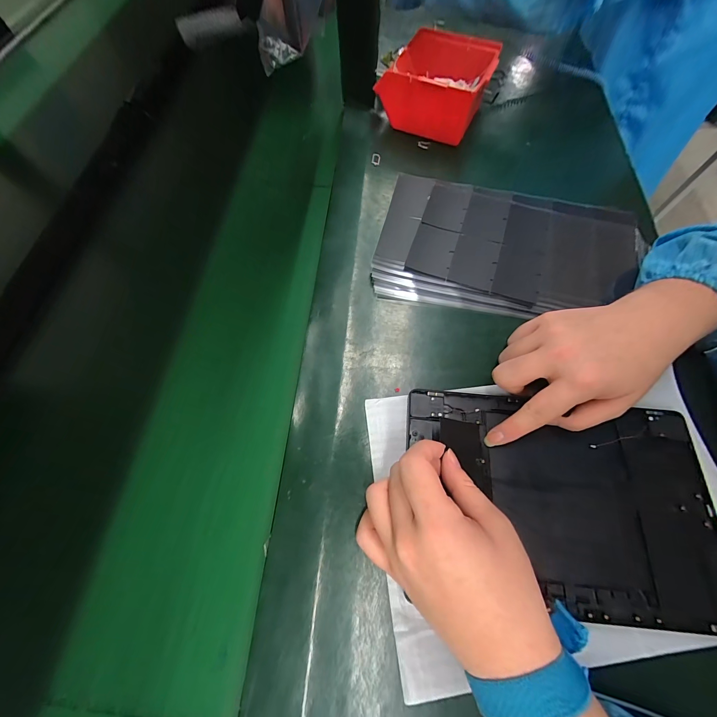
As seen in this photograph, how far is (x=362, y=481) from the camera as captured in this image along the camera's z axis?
0.247 metres

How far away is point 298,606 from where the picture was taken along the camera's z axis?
21.3cm

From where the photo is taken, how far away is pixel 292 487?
24.4 centimetres

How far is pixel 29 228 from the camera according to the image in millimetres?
621

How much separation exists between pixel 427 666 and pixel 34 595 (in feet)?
1.173

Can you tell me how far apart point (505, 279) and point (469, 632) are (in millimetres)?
286

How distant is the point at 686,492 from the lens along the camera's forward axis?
0.243 m

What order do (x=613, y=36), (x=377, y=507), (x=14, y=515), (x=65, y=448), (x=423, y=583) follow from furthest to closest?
1. (x=613, y=36)
2. (x=65, y=448)
3. (x=14, y=515)
4. (x=377, y=507)
5. (x=423, y=583)

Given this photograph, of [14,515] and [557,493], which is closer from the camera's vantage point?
[557,493]

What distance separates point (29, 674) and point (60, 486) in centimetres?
17.5

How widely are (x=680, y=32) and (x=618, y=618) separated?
0.677 meters

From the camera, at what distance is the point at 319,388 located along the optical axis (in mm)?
277

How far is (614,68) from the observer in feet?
1.471

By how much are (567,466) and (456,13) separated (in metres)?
0.567

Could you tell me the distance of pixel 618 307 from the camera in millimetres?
245

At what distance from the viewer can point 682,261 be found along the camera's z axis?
0.858 ft

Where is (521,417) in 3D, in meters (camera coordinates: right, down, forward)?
(0.129, 0.047, 0.242)

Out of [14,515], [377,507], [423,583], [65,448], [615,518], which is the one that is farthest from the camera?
[65,448]

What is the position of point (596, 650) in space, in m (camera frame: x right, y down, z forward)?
(0.161, 0.198, 0.206)

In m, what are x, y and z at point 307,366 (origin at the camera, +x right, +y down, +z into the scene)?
(-0.048, 0.008, 0.285)

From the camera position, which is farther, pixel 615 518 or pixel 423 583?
pixel 615 518

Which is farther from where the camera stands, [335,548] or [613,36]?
[613,36]

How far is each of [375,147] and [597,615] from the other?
20.38 inches
